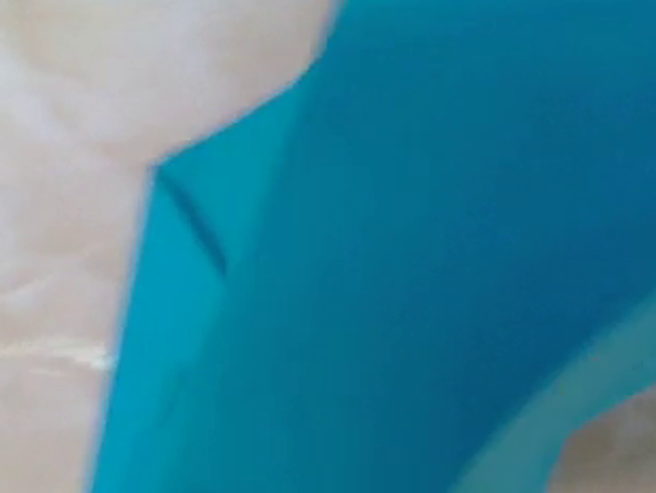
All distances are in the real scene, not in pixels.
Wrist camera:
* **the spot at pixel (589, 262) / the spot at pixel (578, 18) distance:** 36mm
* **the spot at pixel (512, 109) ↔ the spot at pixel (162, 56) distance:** 54mm
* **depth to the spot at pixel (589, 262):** 122mm
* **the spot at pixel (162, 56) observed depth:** 135mm
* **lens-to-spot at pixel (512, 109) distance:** 125mm
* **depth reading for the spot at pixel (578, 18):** 124mm
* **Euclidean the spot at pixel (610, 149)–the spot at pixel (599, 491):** 52mm
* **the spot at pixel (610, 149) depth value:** 122mm
